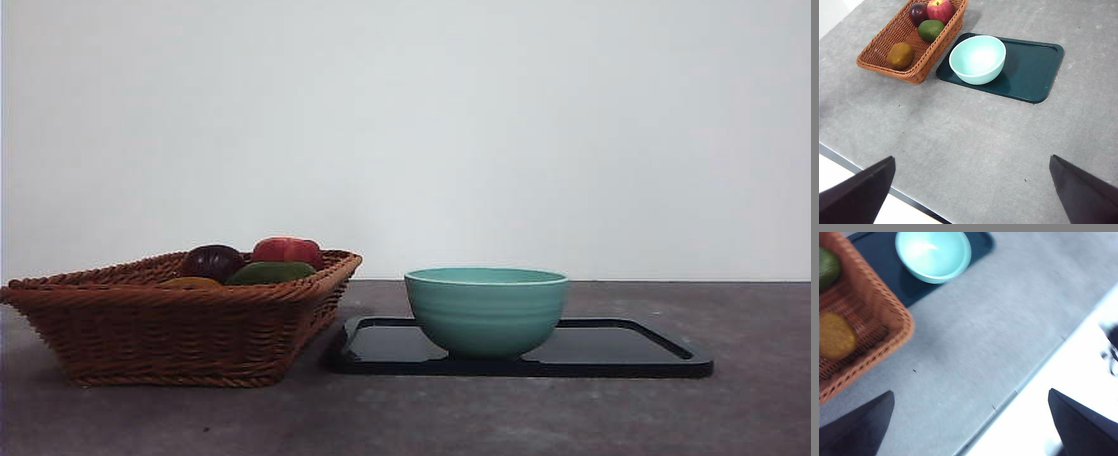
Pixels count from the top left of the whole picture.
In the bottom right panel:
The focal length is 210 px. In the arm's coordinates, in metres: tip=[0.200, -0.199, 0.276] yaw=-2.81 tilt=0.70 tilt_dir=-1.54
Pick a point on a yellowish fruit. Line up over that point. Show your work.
Yellowish fruit: pixel (835, 335)
Going straight down, the gripper lands at: (937, 405)
Error right in the image ≈ -0.147 m
Error up in the image ≈ 0.092 m
Image right, in the arm's axes = (cos(yaw), sin(yaw)) = (cos(-2.81), sin(-2.81)) = (-0.946, -0.326)
Image up, in the arm's axes = (-sin(yaw), cos(yaw)) = (0.326, -0.946)
Move = error right · image right + error up · image up = -0.147 · (-0.946, -0.326) + 0.092 · (0.326, -0.946) = (0.169, -0.039) m
New position = tip + move = (0.200, -0.199) + (0.169, -0.039) = (0.369, -0.238) m
Length of the move = √(0.169² + (-0.039)²) = 0.173 m
Lined up before moving (within 0.02 m)? 0.173 ≥ 0.02, so no
